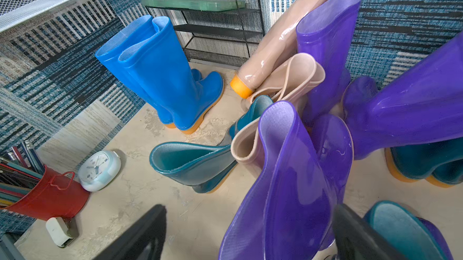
gap fingertips the tall purple rain boot seen at [445, 101] ... 0.29 m
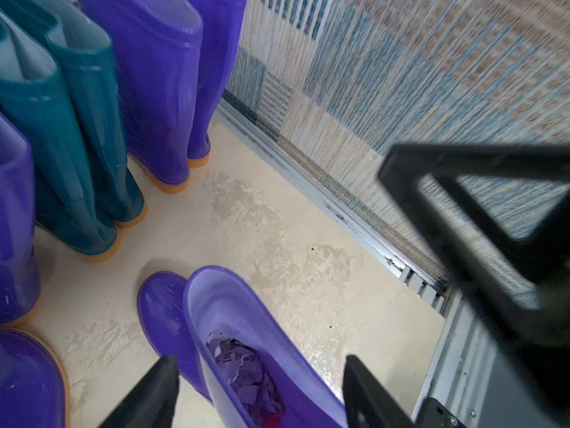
gap fingertips the purple boot seen at [9, 414] ... 0.32 m
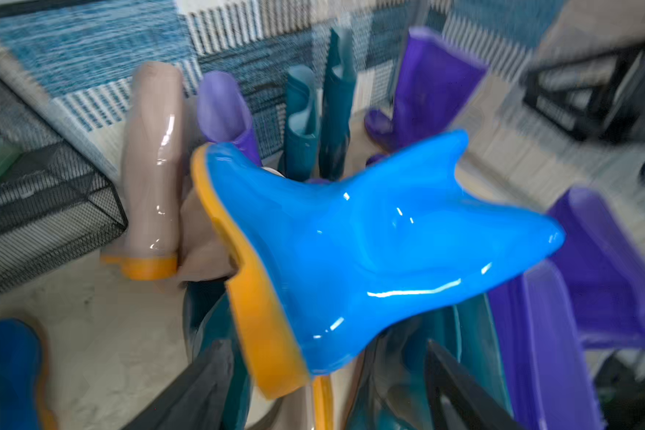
gap fingertips the purple boot seen at [224, 118] ... 0.31 m
